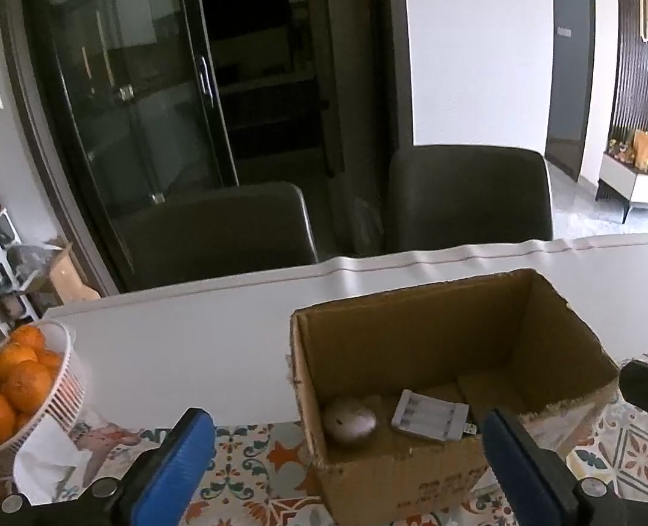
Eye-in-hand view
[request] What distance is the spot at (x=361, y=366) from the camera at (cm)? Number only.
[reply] 35.3
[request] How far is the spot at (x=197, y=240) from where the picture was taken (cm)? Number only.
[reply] 67.0
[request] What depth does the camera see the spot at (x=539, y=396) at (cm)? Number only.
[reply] 31.8
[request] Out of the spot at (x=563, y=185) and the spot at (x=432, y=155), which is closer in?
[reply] spot at (x=432, y=155)
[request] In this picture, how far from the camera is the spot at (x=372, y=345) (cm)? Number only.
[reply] 33.9
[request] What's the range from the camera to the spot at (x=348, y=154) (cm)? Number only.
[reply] 160.4
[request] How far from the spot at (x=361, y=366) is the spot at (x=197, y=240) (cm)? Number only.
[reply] 44.5
